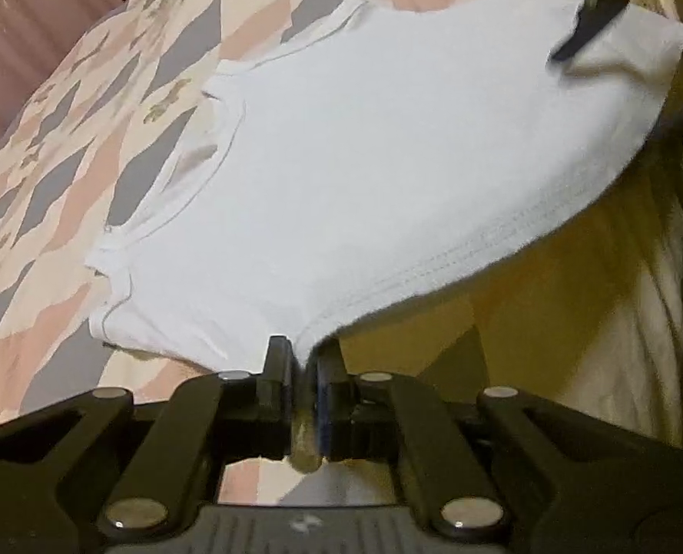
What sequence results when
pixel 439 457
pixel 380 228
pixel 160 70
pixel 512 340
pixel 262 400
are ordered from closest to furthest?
1. pixel 439 457
2. pixel 262 400
3. pixel 512 340
4. pixel 380 228
5. pixel 160 70

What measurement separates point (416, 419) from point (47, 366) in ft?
1.287

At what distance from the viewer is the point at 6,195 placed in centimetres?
92.3

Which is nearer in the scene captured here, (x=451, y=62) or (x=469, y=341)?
(x=469, y=341)

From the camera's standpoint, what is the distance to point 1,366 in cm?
46.5

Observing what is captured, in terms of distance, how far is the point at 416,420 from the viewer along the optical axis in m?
0.093

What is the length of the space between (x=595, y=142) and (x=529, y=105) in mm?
52

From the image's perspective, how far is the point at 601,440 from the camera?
0.272 ft

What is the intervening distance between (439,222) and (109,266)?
0.968 feet

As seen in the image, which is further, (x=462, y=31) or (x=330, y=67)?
(x=330, y=67)

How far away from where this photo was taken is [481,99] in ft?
1.015

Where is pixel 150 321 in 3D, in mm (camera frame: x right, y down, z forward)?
(-118, 29, 342)

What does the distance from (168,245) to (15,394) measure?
195mm

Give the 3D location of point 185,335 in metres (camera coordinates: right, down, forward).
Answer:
(-0.088, 0.035, 0.316)

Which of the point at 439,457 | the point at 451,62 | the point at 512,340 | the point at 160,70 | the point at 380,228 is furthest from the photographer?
the point at 160,70

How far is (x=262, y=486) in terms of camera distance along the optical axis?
0.760 feet

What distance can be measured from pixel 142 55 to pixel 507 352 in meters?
0.960

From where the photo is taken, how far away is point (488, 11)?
13.97 inches

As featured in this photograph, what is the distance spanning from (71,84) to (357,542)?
1.369 metres

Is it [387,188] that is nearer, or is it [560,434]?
[560,434]

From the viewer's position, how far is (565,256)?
23.2 cm

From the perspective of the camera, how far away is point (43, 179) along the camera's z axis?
0.785 meters

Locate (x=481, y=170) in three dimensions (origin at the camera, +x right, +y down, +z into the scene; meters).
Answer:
(0.071, -0.052, 0.277)
